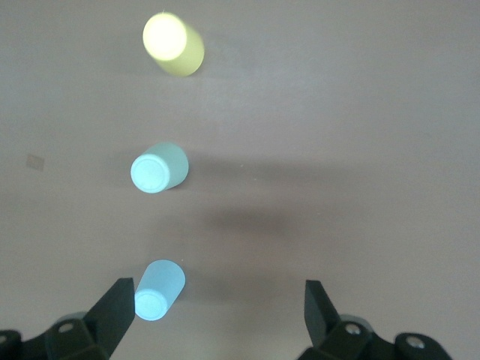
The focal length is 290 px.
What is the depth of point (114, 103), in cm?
46.5
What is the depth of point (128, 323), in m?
0.143
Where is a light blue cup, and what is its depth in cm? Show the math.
Location: (160, 169)
Edge pixels: (149, 148), (169, 187)
Size in pixels = √((169 - 149)² + (187 - 148)²) = 44 px
True size ≈ 6.5 cm
Distance = focal length × true size / size in pixels = 290 × 6.5 / 44 = 42.8 cm
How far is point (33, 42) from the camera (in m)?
0.448
